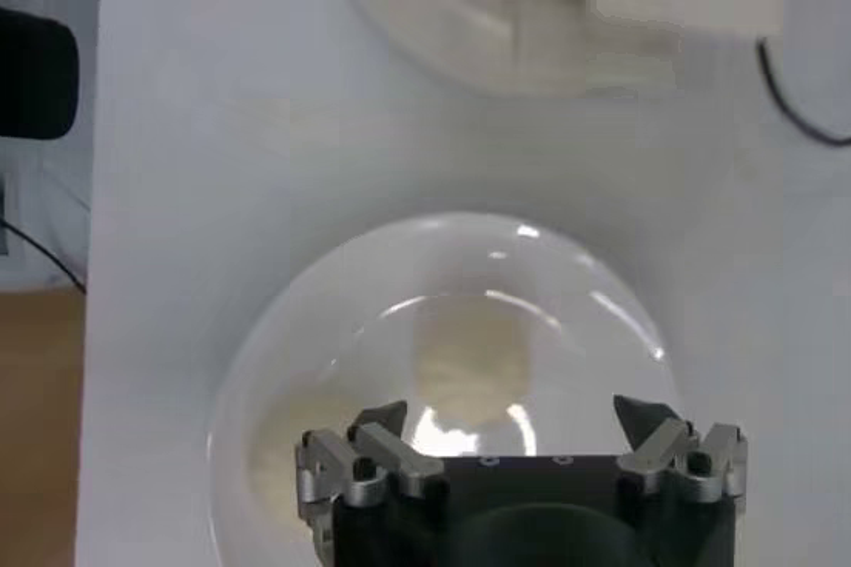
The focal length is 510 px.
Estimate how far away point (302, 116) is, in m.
0.325
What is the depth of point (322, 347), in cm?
31.6
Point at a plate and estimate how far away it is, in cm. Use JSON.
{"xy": [461, 316], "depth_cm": 34.1}
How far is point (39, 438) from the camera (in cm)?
95.6
